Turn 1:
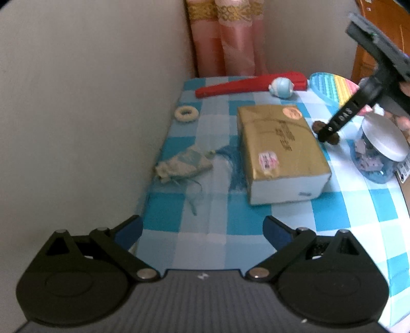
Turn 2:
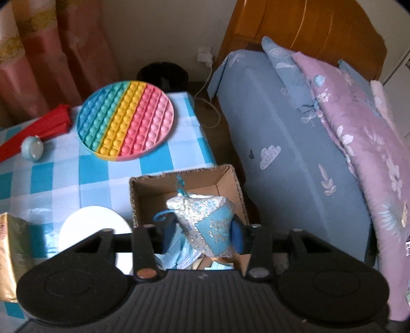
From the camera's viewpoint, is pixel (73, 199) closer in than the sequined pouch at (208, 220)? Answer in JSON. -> {"answer": false}
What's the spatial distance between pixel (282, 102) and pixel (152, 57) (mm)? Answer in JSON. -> {"answer_mm": 720}
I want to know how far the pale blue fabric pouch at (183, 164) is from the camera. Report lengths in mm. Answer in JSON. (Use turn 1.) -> {"answer_mm": 252}
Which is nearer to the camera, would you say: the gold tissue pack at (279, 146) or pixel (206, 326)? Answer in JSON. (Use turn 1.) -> {"answer": "pixel (206, 326)"}
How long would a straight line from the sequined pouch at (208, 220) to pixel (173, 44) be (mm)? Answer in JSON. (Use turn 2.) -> {"answer_mm": 1030}
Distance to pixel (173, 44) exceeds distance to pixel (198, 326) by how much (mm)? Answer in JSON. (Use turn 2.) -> {"answer_mm": 814}
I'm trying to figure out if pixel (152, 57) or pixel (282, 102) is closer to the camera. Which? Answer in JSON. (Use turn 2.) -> {"answer": "pixel (282, 102)"}
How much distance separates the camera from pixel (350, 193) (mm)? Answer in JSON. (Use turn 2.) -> {"answer_mm": 529}
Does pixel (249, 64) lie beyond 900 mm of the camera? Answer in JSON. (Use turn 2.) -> {"answer": false}
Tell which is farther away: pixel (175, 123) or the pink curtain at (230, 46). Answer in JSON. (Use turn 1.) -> {"answer": "pink curtain at (230, 46)"}
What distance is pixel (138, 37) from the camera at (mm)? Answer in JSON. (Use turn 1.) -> {"answer_mm": 199}
